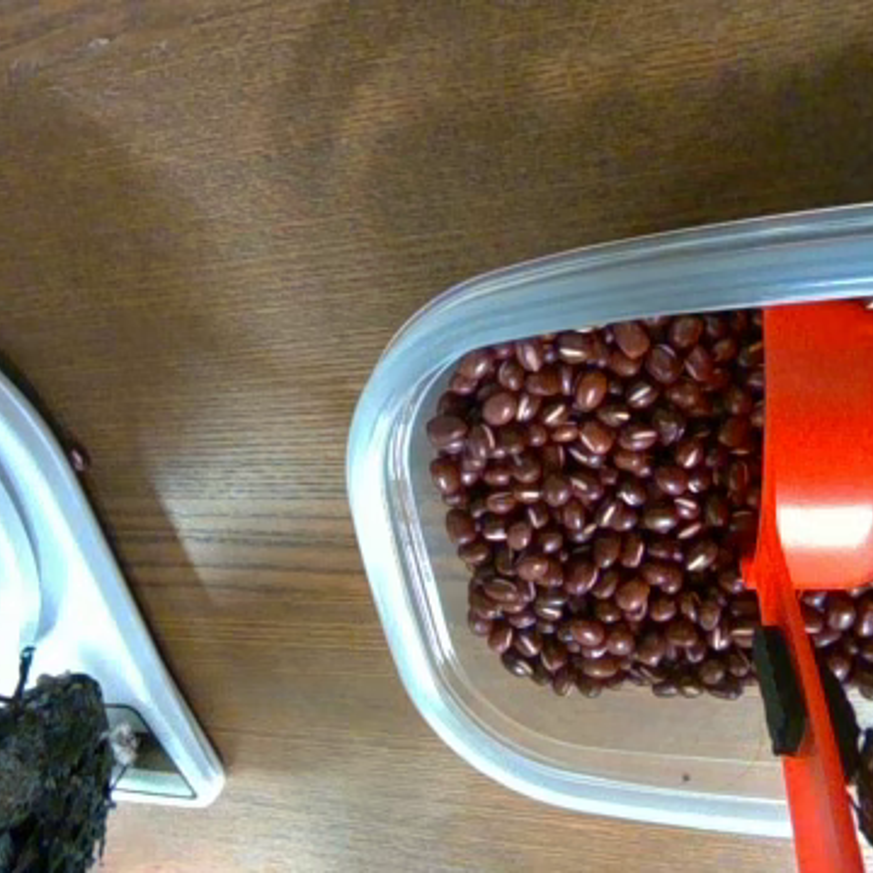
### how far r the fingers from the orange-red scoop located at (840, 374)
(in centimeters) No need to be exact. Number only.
8

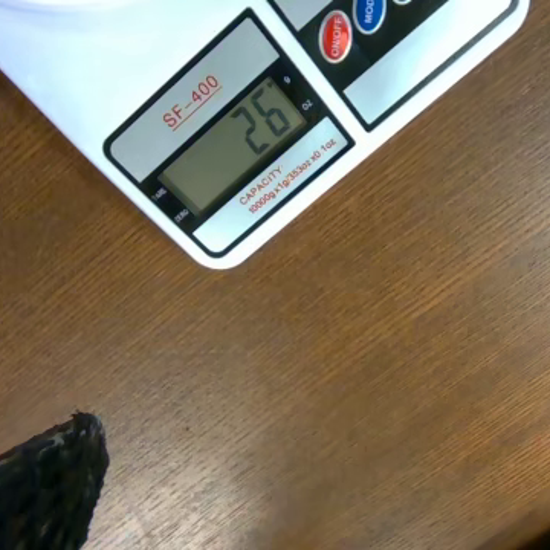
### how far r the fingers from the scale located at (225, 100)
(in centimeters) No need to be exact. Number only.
12

